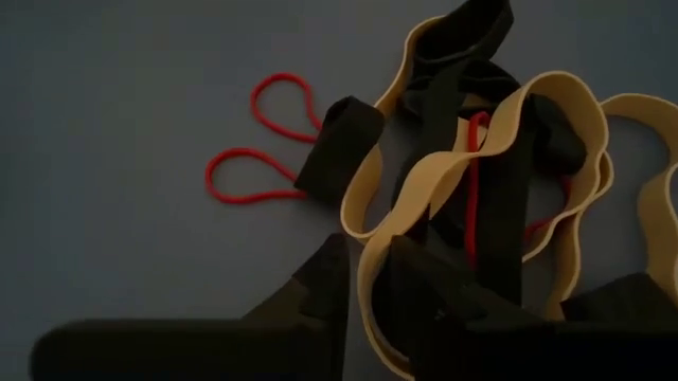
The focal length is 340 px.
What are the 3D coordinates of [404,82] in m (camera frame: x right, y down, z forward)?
(0.033, -0.059, 0.182)

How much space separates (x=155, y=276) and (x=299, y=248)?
6.0cm

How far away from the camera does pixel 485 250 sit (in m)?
0.121

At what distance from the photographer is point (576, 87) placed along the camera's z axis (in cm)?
14.1

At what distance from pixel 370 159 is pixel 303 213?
0.039m

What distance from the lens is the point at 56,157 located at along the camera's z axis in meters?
0.169

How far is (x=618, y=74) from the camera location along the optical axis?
0.199m

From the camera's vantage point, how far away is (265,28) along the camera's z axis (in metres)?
0.216

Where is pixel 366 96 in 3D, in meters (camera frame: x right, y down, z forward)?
(0.014, -0.053, 0.189)

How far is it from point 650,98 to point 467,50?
0.304 ft

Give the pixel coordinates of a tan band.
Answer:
(498, 118)

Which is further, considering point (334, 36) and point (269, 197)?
point (334, 36)

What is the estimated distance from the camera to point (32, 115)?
7.13 inches

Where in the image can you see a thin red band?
(254,151)

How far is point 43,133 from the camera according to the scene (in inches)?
6.92

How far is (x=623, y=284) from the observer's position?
0.121 meters

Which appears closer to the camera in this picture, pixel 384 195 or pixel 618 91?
pixel 384 195

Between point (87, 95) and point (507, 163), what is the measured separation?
21.6cm

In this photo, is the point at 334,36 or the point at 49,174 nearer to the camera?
the point at 49,174
